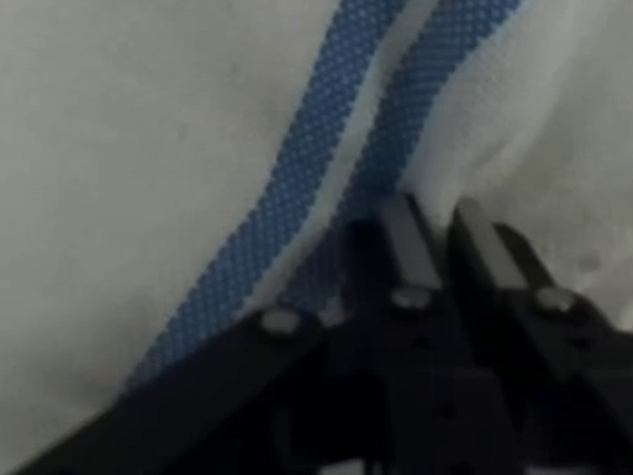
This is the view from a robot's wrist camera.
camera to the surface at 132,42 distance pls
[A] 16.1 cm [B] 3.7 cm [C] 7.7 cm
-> [A]
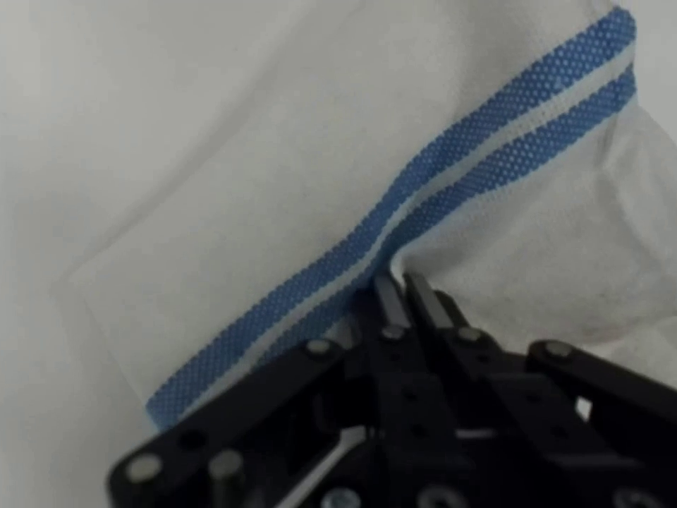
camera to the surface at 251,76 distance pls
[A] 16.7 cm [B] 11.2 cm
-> [A]
